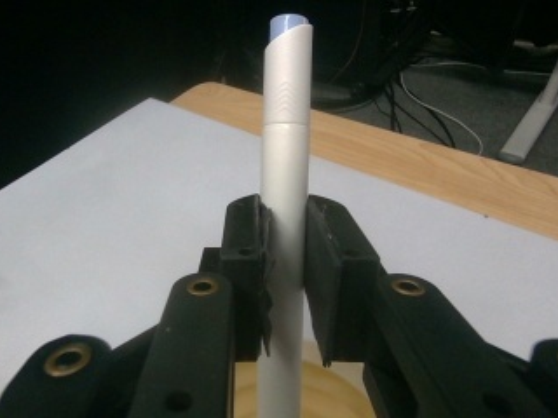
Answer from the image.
Q1. Work out how far the white pen at (286,175) is from the camera's viewpoint. Answer in millimetres.
A1. roughly 93 millimetres

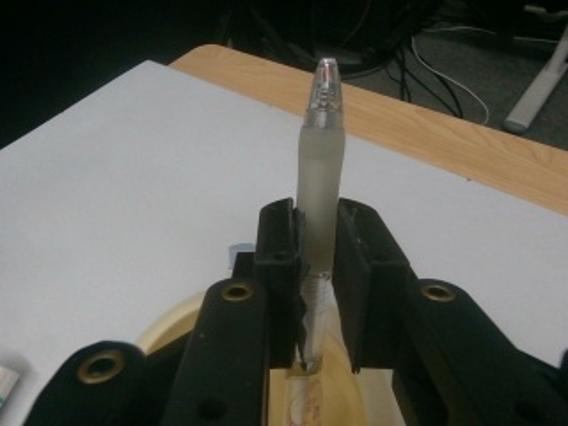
Q2. Work out how far the point at (94,199) is from the camera's viewpoint. Answer in millimetres.
A2. roughly 328 millimetres

